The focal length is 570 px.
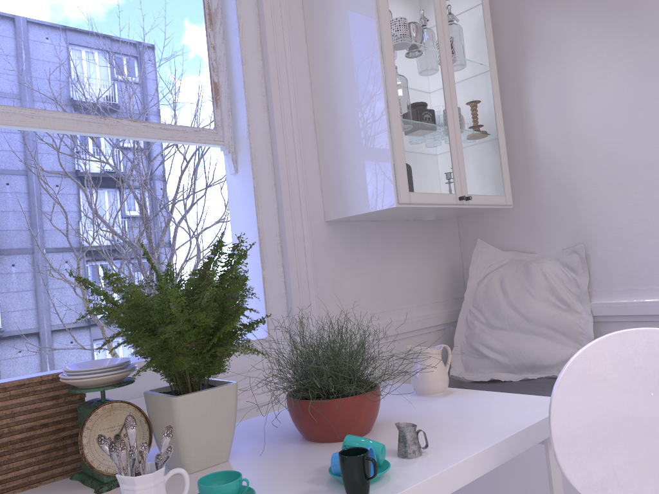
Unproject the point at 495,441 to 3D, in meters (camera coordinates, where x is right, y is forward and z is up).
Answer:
(0.36, 1.24, -0.42)

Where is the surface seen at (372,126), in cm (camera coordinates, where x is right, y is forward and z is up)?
(16, 213, 45)

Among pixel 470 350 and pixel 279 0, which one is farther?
pixel 470 350

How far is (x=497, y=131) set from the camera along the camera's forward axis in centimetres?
259

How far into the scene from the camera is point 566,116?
2549 mm

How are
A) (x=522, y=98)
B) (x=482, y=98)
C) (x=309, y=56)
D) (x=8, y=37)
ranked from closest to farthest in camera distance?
(x=8, y=37)
(x=309, y=56)
(x=482, y=98)
(x=522, y=98)

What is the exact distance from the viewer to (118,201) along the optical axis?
17.1 feet

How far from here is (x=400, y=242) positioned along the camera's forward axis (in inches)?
105

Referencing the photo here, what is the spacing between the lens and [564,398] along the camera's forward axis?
3.64ft

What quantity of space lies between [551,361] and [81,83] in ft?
6.88

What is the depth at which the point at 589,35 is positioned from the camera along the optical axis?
8.08 feet

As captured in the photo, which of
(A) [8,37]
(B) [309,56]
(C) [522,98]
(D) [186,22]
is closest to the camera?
(A) [8,37]

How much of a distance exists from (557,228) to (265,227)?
1351 mm

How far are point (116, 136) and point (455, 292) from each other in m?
1.78

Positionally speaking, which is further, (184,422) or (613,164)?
(613,164)

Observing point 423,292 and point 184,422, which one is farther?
point 423,292

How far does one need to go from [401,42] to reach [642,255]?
1308mm

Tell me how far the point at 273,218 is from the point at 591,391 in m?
1.37

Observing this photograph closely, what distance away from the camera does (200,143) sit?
2139 millimetres

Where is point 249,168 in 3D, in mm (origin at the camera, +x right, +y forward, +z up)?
(-306, 2179, 299)

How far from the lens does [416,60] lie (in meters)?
2.22

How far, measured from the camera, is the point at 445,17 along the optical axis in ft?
7.84

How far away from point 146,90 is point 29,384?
115cm
